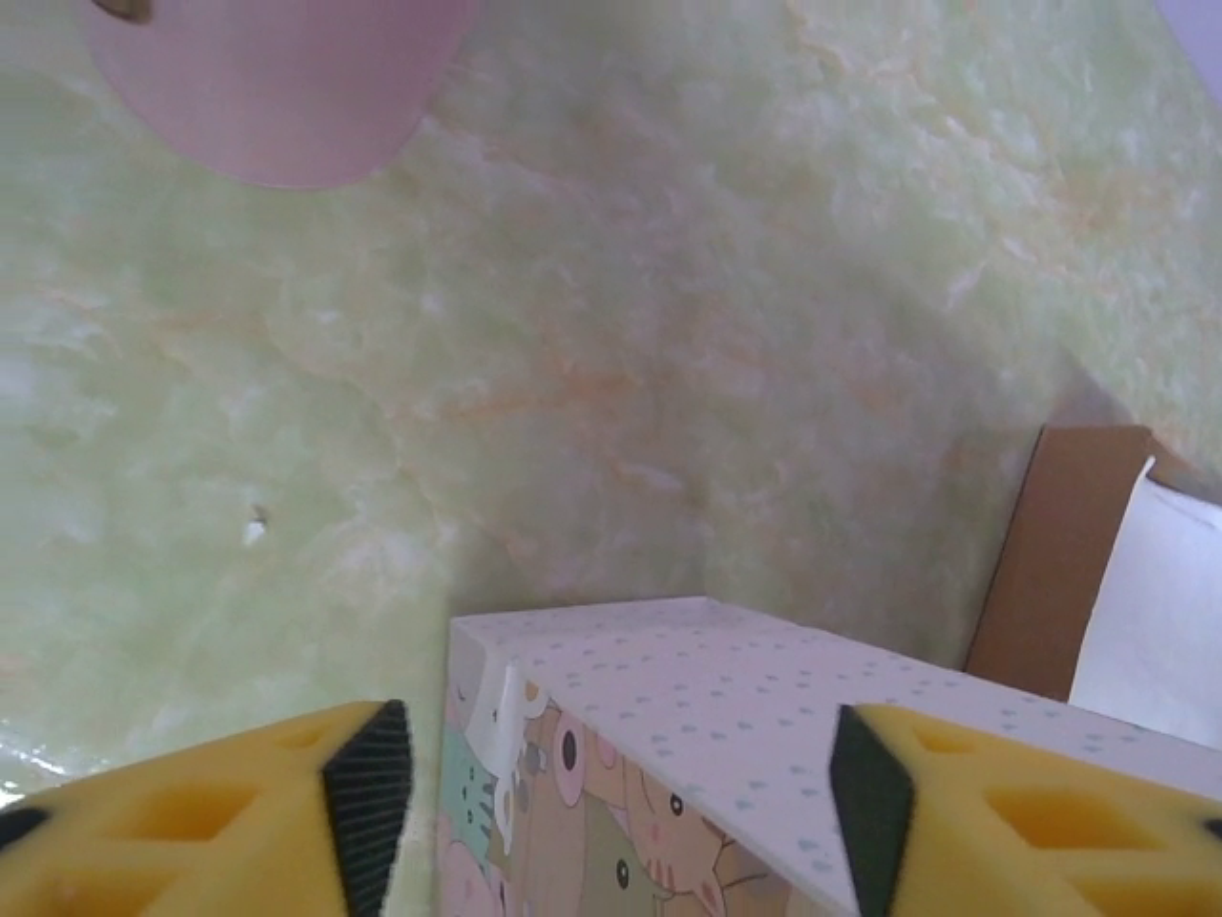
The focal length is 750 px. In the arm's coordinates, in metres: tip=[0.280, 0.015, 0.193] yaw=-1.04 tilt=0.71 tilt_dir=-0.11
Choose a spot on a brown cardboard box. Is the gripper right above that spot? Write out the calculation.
Brown cardboard box: pixel (1083, 469)
Where the gripper would land: (380, 559)
Gap right in the image ≈ 0.338 m
Gap up in the image ≈ 0.038 m
Image right, in the arm's axes = (cos(yaw), sin(yaw)) = (cos(-1.04), sin(-1.04)) = (0.506, -0.862)
Image up, in the arm's axes = (-sin(yaw), cos(yaw)) = (0.862, 0.506)
Move = gap right × image right + gap up × image up = 0.338 × (0.506, -0.862) + 0.038 × (0.862, 0.506) = (0.204, -0.272) m
Goal = tip + move = (0.280, 0.015) + (0.204, -0.272) = (0.484, -0.257) m
Length of the move = √(0.204² + (-0.272)²) = 0.340 m
Lined up (within 0.02 m)? 0.340 ≥ 0.02, so no
